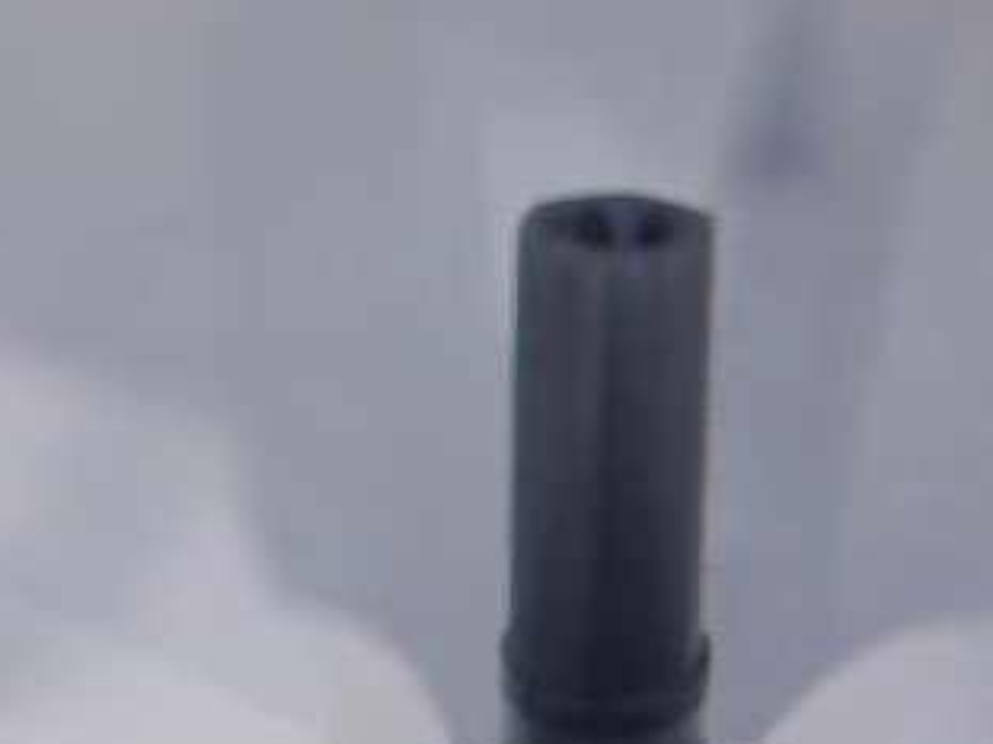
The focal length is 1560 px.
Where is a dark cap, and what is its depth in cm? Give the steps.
Location: (601, 474)
Edge pixels: (603, 733), (613, 197)
Span in pixels = √((613 - 603)² + (733 - 197)²) = 536 px
True span ≈ 3.5 cm
Depth = focal length · true span / span in pixels = 1560 · 3.5 / 536 = 10.2 cm
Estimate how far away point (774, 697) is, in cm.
13.3
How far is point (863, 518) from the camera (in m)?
0.13
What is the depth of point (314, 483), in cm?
12.5
